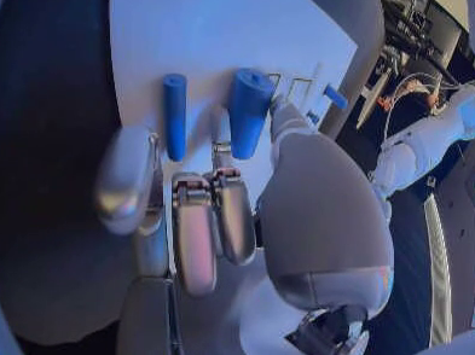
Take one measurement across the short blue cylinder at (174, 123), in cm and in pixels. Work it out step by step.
Real size ≈ 4.9 cm
Edges: (174, 74), (174, 159)
Size in pixels = 159 - 74 = 85 px
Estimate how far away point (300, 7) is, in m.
0.129
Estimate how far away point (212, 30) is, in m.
0.092
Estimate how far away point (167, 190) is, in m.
0.137
